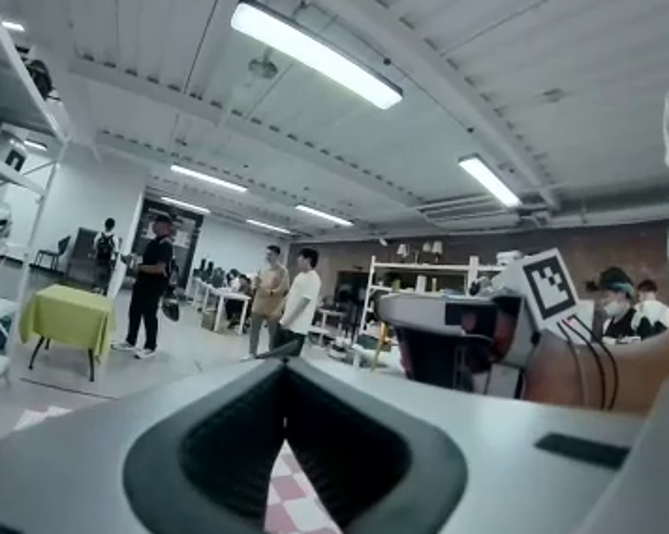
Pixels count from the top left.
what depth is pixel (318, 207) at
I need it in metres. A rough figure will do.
4.94 metres or so.

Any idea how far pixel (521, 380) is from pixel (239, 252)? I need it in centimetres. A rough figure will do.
502 centimetres

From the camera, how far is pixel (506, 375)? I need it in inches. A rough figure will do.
Roughly 10 inches from the viewpoint.

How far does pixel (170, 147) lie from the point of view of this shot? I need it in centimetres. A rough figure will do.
Depth: 370 centimetres.

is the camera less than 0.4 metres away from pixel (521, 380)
yes

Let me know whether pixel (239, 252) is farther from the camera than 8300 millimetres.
no

